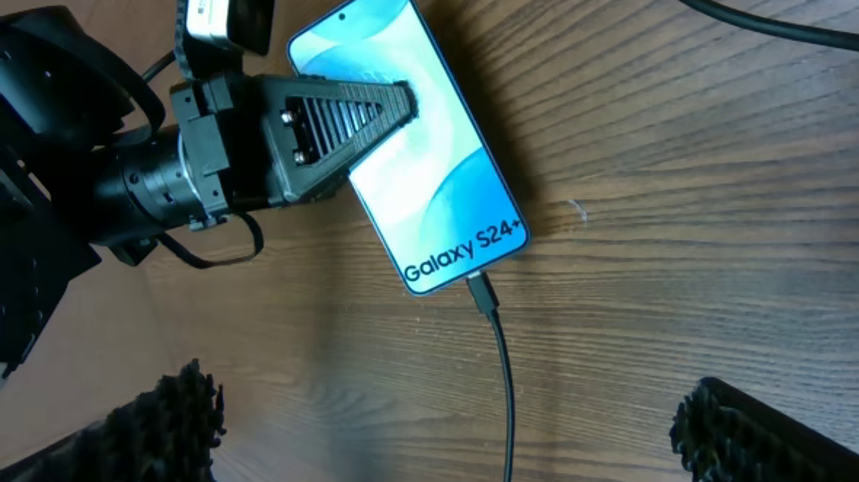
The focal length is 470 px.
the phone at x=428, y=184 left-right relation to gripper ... Left.
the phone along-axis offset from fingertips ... 6.5 in.
